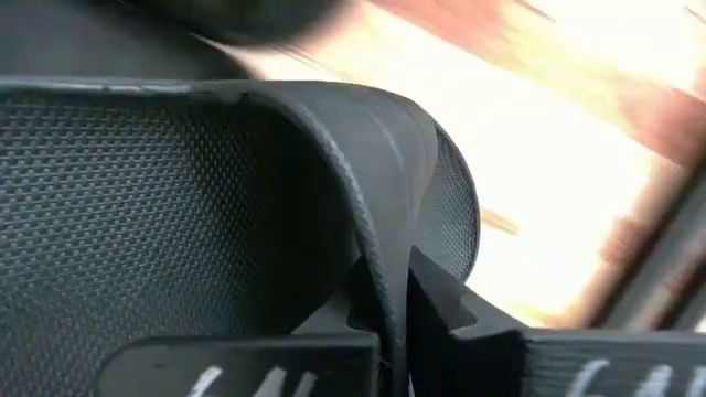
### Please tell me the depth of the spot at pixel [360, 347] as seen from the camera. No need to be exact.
about 0.04 meters

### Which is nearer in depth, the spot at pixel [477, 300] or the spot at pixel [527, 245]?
the spot at pixel [477, 300]

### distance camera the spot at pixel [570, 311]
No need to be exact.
about 0.29 meters

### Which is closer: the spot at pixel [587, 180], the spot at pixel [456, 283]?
the spot at pixel [456, 283]

